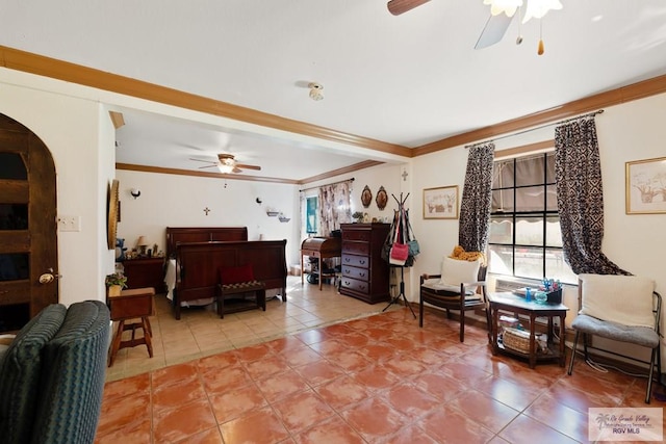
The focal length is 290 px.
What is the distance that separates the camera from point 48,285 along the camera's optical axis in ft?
7.08

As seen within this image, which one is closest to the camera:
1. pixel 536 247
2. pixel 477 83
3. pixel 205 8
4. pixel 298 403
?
pixel 205 8

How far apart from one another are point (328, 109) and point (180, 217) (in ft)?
15.1

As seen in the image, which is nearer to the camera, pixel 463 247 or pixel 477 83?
pixel 477 83

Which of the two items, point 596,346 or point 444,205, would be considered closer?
point 596,346

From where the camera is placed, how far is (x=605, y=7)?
1634 millimetres

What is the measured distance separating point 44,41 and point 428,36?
2557 millimetres

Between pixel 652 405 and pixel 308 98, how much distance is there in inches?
144

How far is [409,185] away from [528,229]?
1776 mm

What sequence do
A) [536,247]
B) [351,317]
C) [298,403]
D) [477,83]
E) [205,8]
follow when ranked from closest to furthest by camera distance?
[205,8]
[298,403]
[477,83]
[536,247]
[351,317]

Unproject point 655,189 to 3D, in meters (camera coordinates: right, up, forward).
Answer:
(2.78, 0.28, 2.47)

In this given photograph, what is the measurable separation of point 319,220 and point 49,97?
5160mm

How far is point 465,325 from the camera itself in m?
3.64

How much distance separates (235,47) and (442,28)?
1384mm

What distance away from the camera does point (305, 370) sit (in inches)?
99.7

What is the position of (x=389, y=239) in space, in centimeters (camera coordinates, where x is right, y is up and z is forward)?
(89, -28, 448)

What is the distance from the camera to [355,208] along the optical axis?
231 inches

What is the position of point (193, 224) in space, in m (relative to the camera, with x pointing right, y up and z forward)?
(-3.08, -0.05, 6.32)

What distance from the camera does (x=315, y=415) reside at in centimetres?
196

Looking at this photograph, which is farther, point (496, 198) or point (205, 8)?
point (496, 198)

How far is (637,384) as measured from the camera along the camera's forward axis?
234cm

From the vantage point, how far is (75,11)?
1.66 metres

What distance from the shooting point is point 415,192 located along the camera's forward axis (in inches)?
182
